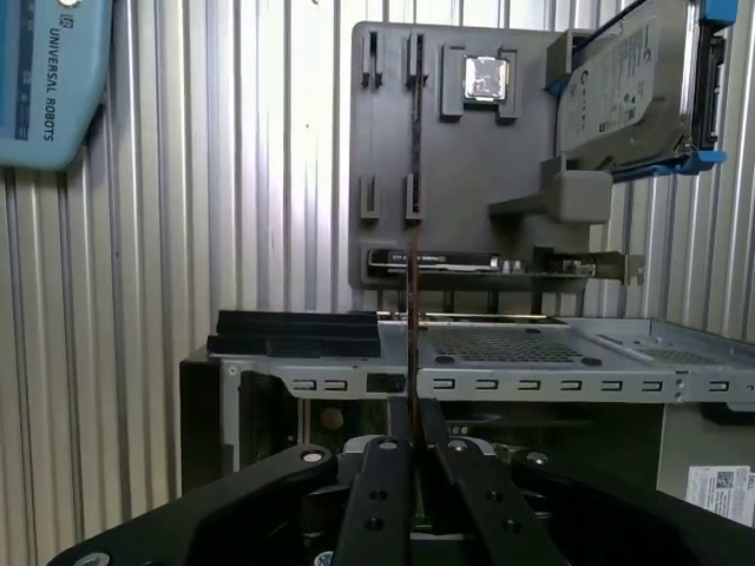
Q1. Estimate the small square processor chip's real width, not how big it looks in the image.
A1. ~0.034 m.

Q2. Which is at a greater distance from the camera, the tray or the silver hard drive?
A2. The tray.

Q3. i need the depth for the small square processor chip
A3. ~0.367 m.

